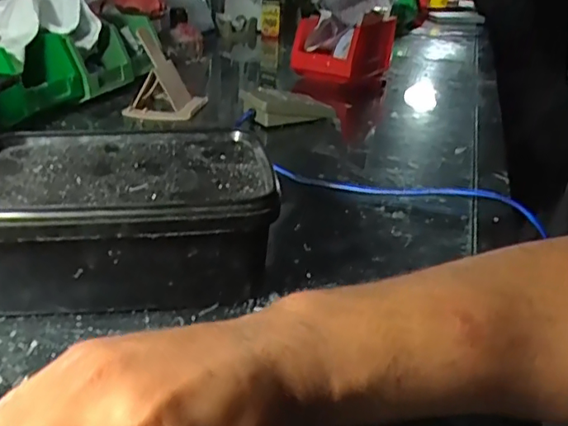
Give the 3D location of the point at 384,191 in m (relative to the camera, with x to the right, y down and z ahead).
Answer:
(0.089, -0.019, 0.487)

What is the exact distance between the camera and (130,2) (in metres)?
0.857

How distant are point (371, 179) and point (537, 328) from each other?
0.305m

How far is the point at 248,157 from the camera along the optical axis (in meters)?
0.377

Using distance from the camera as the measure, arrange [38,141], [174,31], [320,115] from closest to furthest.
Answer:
[38,141], [320,115], [174,31]

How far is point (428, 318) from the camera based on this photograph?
22.6cm

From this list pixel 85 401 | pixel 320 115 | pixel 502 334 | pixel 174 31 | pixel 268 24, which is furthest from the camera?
pixel 268 24

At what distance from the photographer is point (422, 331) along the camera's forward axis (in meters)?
0.221

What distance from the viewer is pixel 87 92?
680 millimetres

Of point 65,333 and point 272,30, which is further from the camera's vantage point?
point 272,30

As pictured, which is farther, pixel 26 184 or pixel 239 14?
pixel 239 14

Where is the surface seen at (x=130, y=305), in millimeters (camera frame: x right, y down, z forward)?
(-92, 56, 325)

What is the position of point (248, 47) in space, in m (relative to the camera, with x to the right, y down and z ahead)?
(-0.087, -0.409, 1.349)

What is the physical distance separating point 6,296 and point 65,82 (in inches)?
16.11

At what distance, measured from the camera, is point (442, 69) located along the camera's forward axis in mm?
1021

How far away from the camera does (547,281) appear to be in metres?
0.257

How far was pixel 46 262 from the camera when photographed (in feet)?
0.985

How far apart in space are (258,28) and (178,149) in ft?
3.445

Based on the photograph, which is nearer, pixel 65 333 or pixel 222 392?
pixel 222 392

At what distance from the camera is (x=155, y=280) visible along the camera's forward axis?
1.046 feet

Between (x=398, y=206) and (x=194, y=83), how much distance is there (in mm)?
632

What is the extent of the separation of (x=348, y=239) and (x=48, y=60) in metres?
0.462

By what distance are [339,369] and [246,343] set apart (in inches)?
1.48
